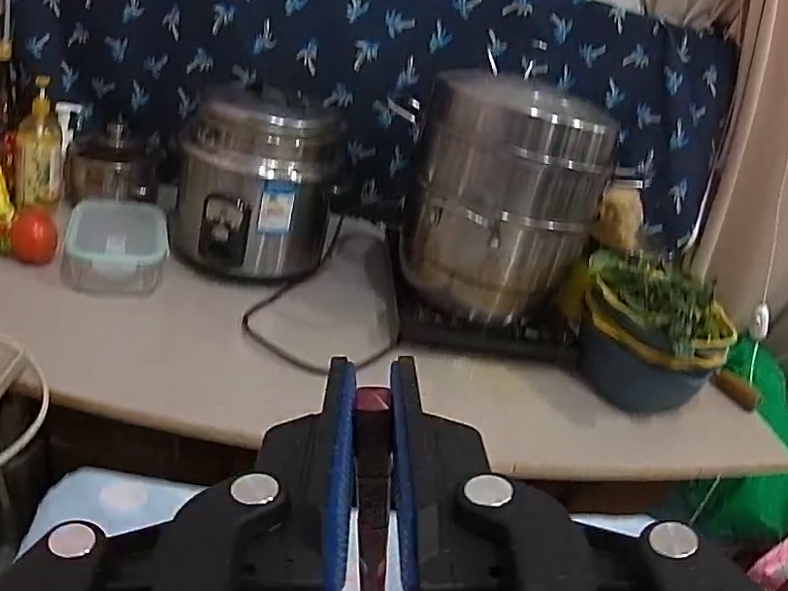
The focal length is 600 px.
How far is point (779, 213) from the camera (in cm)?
100.7
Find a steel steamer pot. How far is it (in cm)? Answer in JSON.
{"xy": [507, 209], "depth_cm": 75.6}
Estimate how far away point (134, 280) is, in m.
0.76
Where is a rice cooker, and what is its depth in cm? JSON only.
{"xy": [254, 190], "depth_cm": 81.5}
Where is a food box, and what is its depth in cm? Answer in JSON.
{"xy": [113, 248], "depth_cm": 75.4}
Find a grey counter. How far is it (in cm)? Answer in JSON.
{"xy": [215, 364], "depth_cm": 68.9}
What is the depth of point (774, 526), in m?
0.79
